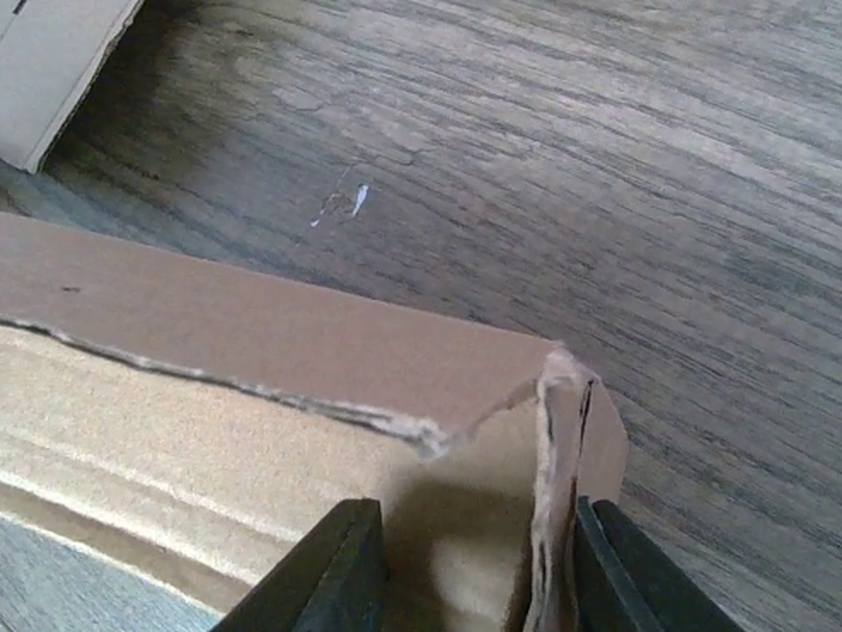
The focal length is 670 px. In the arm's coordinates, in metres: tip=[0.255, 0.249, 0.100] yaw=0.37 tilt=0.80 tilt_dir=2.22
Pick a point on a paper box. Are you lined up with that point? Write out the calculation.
Paper box: at (169, 411)
Where the gripper would land if lowered vertically: (474, 539)
Error right in the image ≈ -0.049 m
Error up in the image ≈ 0.019 m
Image right, in the arm's axes = (cos(yaw), sin(yaw)) = (cos(0.37), sin(0.37)) = (0.932, 0.362)
Image up, in the arm's axes = (-sin(yaw), cos(yaw)) = (-0.362, 0.932)
Move = error right × image right + error up × image up = -0.049 × (0.932, 0.362) + 0.019 × (-0.362, 0.932) = (-0.053, 0.000) m
New position = tip + move = (0.255, 0.249) + (-0.053, 0.000) = (0.202, 0.249) m
Distance to move = √((-0.053)² + 0.000²) = 0.053 m
Lined up (within 0.02 m)? 0.053 ≥ 0.02, so no
